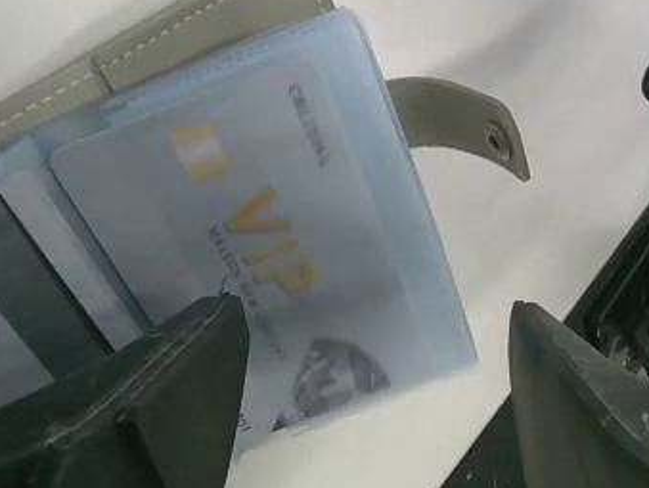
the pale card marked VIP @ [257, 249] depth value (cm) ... 16
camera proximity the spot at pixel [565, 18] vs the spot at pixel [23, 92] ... spot at pixel [23, 92]
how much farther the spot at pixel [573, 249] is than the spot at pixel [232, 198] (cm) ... 20
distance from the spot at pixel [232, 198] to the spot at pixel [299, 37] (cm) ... 4
